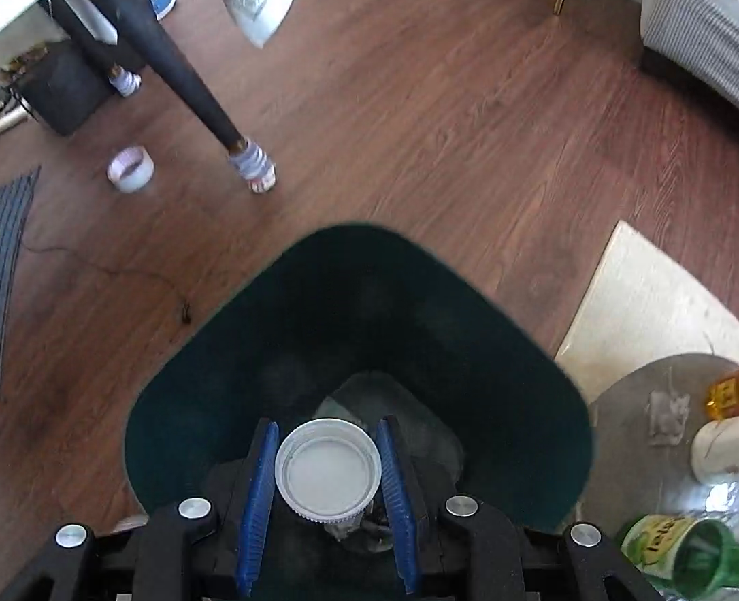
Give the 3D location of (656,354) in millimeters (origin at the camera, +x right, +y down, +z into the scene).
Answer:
(409, 69, 487)

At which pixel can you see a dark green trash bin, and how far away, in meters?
[260,337], 0.284 meters

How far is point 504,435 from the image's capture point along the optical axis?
0.324m

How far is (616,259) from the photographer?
0.545 metres

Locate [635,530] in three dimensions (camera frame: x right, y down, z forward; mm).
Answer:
(236, 191, 265)

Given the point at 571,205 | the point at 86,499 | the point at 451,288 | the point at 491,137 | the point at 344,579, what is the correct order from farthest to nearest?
the point at 491,137, the point at 571,205, the point at 86,499, the point at 344,579, the point at 451,288

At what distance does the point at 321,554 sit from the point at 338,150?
1.906 feet

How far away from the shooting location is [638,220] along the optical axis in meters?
0.573

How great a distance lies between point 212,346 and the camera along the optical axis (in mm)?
245

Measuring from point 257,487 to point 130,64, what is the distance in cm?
104.5

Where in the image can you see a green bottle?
[722, 555]

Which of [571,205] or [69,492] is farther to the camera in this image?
[571,205]

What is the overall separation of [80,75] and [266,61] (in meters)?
0.432

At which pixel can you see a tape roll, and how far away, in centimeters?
(130, 169), 63.3 centimeters

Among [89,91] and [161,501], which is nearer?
[161,501]

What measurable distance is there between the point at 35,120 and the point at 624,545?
1.485 metres

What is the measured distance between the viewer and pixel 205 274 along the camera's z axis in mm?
570

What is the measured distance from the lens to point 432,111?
0.676 metres

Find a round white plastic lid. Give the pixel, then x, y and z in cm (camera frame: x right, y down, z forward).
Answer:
(328,470), at (-1.1, 4.9, 11.4)

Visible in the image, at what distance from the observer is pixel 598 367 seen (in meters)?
0.486

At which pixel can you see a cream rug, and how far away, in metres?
(647,303), 0.516 metres

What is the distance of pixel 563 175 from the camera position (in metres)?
0.610
